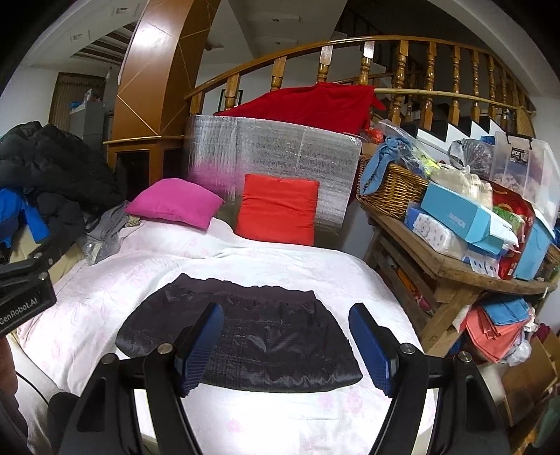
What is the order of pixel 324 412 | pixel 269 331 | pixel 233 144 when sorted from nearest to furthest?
pixel 324 412, pixel 269 331, pixel 233 144

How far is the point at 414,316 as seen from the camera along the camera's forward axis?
2.670 ft

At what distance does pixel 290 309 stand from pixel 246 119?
3.268ft

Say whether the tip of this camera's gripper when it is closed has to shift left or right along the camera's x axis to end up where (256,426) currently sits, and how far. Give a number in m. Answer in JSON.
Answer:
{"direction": "left", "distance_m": 0.051}

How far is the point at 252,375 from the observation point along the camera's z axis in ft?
1.20

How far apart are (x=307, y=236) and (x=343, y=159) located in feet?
1.57

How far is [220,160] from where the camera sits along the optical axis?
3.708 ft

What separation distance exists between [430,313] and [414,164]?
67.2cm

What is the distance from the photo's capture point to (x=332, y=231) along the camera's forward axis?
1.29 meters

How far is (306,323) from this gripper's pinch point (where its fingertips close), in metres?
0.40

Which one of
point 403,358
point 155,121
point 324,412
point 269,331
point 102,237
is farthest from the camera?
point 155,121

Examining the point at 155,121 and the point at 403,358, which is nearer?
the point at 403,358

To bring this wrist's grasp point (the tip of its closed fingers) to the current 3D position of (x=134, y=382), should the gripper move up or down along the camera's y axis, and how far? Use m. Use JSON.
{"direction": "down", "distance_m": 0.018}

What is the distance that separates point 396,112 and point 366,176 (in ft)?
2.43

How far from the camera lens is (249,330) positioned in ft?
1.46

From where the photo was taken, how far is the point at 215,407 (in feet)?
1.00

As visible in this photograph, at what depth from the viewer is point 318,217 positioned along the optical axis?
4.128 ft

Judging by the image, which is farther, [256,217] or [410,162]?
[256,217]

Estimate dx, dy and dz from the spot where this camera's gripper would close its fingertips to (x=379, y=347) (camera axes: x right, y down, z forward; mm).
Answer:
(38, 5, -54)

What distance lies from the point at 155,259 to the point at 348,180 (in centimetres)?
103.8

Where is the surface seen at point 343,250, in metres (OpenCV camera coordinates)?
(0.386, 0.022, 1.379)

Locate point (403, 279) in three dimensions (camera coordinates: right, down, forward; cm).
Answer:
(65.4, 18.0, 105.1)

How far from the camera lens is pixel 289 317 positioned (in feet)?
1.66

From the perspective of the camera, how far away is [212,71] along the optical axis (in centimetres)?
309.7

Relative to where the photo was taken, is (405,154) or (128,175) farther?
(128,175)

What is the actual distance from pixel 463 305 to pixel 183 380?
89.9cm

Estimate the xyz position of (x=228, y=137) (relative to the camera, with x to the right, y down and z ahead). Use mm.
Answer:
(-308, -610, 1064)
